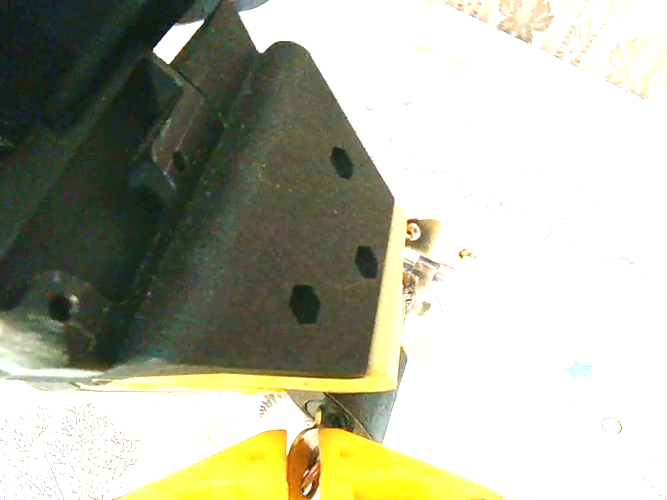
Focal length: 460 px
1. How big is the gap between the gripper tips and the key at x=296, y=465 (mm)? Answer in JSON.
{"value_mm": 3}
